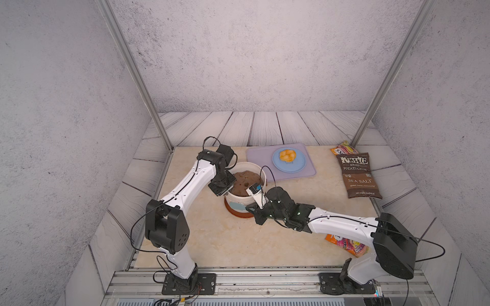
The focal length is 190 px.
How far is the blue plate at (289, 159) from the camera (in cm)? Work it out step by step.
Opposite edges: (272, 159), (306, 159)
Physical size: about 19.9 cm
Apparent size = 306 - 272 = 34 px
Depth = focal length * physical size / apparent size = 190 * 19.9 / 34 = 111.2 cm
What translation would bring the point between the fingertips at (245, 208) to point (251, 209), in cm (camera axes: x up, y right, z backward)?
-0.4, 2.2, 1.1
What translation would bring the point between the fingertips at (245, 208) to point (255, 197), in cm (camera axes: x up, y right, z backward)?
6.1, 3.6, 8.2
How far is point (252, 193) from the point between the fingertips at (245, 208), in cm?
11.3
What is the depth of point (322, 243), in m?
0.85
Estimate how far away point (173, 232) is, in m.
0.45
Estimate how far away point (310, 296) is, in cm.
72.1
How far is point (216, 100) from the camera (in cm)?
102.6
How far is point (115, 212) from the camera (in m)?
0.77
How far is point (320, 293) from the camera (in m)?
0.72
